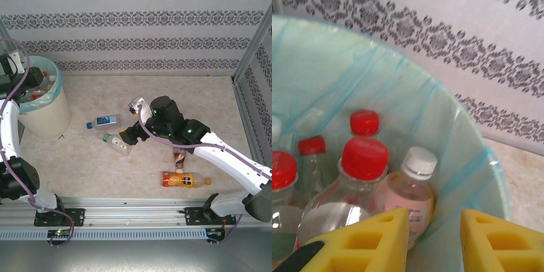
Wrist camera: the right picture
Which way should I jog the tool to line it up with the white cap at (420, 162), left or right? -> left
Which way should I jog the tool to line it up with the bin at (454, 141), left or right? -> right
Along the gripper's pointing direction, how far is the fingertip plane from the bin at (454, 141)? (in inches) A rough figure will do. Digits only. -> 4
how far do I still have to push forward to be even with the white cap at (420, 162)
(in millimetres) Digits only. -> 102
